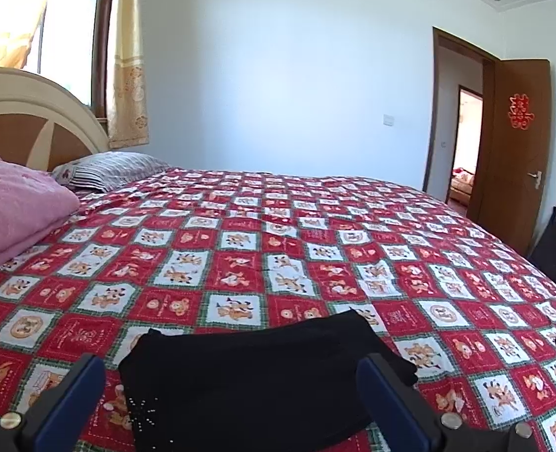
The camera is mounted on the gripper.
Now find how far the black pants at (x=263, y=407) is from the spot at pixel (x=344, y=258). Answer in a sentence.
Taking depth into account, the spot at pixel (x=344, y=258) and the black pants at (x=263, y=407) are 45.0cm apart.
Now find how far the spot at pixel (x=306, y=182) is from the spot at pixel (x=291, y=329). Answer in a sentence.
Taking depth into account, the spot at pixel (x=291, y=329) and the spot at pixel (x=306, y=182) are 118.8cm apart.
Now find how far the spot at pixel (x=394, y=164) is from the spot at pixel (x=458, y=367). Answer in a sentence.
Taking depth into account, the spot at pixel (x=458, y=367) and the spot at pixel (x=394, y=164) are 244.3cm apart.
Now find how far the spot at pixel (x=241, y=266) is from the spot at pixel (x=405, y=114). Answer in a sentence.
Taking depth into account, the spot at pixel (x=405, y=114) and the spot at pixel (x=241, y=266) are 244.9cm apart.
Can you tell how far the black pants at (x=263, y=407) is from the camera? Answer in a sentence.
The distance from the camera to the black pants at (x=263, y=407) is 24.2cm.
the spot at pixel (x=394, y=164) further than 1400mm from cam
Yes.
